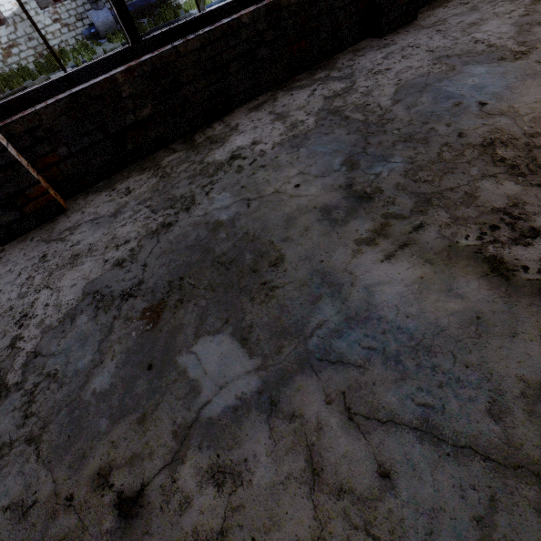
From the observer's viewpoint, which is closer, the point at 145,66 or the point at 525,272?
the point at 525,272

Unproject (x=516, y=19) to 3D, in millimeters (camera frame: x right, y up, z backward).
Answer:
(2458, 2504, -2967)

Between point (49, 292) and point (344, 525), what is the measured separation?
6.99ft

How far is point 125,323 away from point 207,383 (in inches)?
26.2

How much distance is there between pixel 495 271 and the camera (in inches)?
53.2

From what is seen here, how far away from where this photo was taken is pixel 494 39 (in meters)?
2.81

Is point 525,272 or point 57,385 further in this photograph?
point 57,385

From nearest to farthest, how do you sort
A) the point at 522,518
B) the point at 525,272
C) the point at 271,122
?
the point at 522,518, the point at 525,272, the point at 271,122

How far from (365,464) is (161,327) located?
114cm

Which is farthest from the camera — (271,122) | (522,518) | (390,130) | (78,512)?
(271,122)

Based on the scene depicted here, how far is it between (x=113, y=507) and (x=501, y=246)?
2.03 metres

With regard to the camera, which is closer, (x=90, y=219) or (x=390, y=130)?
(x=390, y=130)

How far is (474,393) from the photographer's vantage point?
3.52ft

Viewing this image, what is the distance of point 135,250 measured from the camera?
80.1 inches

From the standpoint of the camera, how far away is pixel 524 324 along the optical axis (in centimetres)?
118

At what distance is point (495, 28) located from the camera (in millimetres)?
2946

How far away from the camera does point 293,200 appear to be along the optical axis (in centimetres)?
199

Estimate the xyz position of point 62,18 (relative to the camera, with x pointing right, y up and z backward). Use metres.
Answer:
(-10.80, 13.06, -15.18)

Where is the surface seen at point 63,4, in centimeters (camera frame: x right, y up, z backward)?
(-1057, 1357, -1492)

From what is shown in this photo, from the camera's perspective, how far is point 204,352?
142cm

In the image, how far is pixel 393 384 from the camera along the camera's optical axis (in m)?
1.15

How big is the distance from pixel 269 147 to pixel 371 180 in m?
1.00

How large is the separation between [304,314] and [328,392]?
15.0 inches
